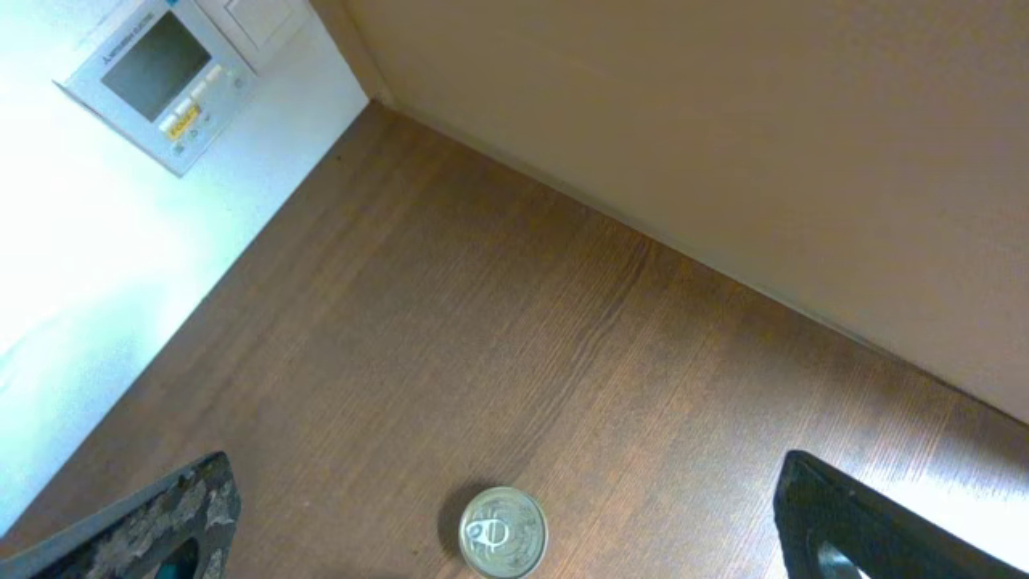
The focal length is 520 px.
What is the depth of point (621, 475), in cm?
47.5
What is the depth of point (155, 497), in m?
0.073
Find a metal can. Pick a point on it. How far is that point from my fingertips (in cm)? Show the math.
Where the fingertips would meet: pixel (508, 479), depth ≈ 9.5 cm
Metal can: pixel (505, 537), depth ≈ 44.2 cm
Forward = object depth − fingertip depth = 44.2 − 9.5 = 34.7 cm
Right of the fingertips ≈ -0.3 cm
Down from the fingertips ≈ 17.8 cm
Straight-line distance = √(forward² + right² + down²) = √(34.7² + (-0.3)² + 17.8²) = 39.0 cm
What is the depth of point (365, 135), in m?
0.665
